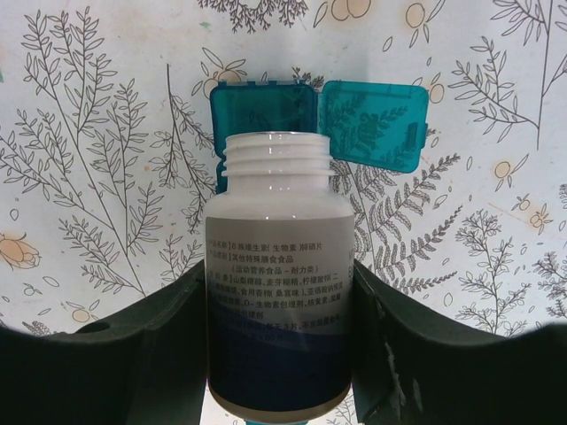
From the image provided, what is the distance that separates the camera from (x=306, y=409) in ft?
0.337

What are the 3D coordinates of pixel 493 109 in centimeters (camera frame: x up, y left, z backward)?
(4.9, -9.6, -15.9)

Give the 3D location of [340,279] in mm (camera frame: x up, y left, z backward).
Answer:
(-19, -18, -108)

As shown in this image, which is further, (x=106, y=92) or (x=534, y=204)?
(x=534, y=204)

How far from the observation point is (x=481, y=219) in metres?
0.185

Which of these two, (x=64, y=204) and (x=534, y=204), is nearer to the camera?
(x=64, y=204)

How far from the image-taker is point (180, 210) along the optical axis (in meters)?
0.167

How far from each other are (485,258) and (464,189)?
49 mm

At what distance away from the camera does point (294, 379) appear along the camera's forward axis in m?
0.101

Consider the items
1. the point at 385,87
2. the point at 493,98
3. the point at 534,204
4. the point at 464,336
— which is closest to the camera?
the point at 464,336

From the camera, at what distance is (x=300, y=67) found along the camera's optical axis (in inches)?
5.64

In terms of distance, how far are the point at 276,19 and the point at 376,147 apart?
0.213 feet

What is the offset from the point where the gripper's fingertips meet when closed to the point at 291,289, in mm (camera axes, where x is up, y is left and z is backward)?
(-2, -4, 50)

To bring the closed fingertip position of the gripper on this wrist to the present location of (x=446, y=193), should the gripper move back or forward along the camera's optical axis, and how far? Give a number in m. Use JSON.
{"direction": "forward", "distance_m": 0.027}

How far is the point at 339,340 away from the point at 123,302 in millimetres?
133

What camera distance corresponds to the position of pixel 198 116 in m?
0.148

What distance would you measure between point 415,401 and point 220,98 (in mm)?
110

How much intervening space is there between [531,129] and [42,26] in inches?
8.40

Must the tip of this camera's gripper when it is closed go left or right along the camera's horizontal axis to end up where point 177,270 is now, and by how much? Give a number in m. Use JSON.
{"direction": "left", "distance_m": 0.054}

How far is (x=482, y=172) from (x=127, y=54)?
0.170 metres

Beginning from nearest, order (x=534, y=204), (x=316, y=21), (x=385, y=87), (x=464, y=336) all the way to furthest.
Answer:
(x=464, y=336) → (x=385, y=87) → (x=316, y=21) → (x=534, y=204)

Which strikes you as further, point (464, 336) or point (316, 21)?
point (316, 21)

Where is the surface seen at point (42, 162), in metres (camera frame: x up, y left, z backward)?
(0.024, 0.106, -0.151)

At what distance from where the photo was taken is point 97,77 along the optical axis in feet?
0.452

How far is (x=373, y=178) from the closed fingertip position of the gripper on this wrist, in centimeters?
6.2

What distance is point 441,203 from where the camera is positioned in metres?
0.179

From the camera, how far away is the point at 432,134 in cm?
16.1
